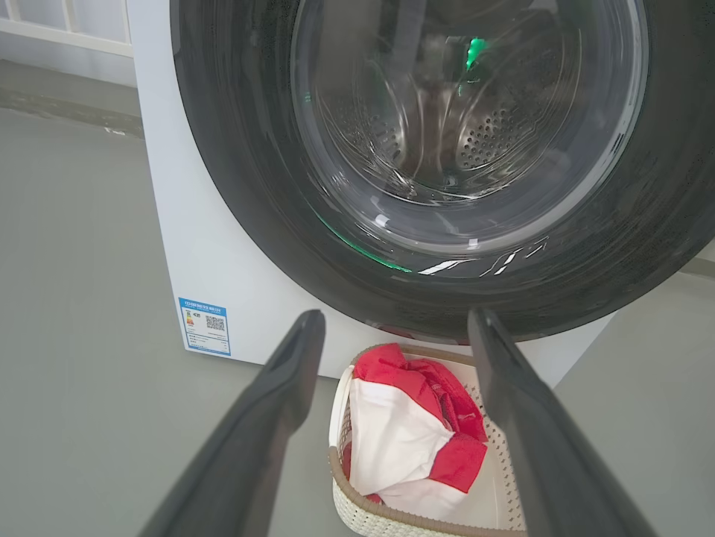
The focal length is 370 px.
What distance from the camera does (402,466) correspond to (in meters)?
0.412

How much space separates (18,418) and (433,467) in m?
0.513

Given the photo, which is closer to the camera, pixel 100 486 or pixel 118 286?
pixel 100 486

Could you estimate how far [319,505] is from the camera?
0.449m

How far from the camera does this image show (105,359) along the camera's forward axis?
1.776 ft

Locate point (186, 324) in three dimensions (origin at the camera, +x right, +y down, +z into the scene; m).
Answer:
(-0.257, 0.086, 0.571)

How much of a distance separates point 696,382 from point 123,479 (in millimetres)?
1195

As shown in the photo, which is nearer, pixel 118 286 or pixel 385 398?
pixel 385 398

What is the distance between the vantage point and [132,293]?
0.642 metres

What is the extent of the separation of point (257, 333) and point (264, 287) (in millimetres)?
84

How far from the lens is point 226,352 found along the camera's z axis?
22.79 inches

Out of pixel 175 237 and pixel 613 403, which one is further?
pixel 613 403

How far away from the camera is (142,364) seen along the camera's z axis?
0.550 meters

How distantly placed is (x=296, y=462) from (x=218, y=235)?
31.2cm

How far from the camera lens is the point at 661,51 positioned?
272 millimetres

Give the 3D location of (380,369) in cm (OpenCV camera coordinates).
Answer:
(3.1, 13.1, 46.1)

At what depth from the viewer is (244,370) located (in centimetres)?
57.7

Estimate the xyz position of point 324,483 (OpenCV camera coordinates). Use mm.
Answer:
(-43, 281, 462)

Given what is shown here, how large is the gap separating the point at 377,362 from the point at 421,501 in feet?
0.563

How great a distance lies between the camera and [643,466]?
0.581 meters

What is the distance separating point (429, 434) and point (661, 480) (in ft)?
1.693
